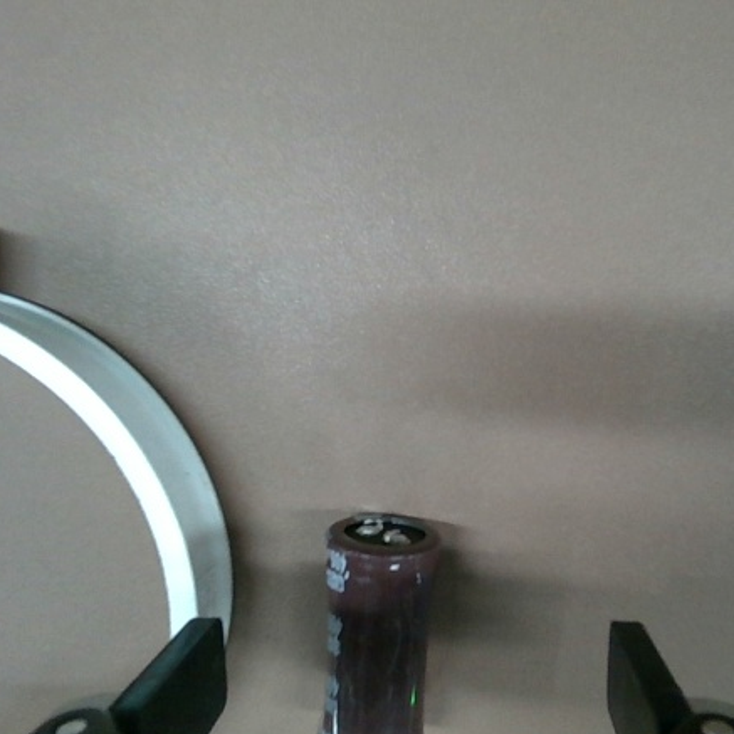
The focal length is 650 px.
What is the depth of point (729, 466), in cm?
17.2
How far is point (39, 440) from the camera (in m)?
0.189
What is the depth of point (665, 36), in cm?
15.8
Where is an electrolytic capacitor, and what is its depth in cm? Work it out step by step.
Position in the image: (380, 647)
Endpoints: (328, 644), (427, 648)
Span in the image = sqrt((427 - 328)^2 + (648 - 644)^2) = 99 px
Actual span ≈ 2.5 cm
Distance = focal length * actual span / span in the image = 650 * 2.5 / 99 = 16.4 cm
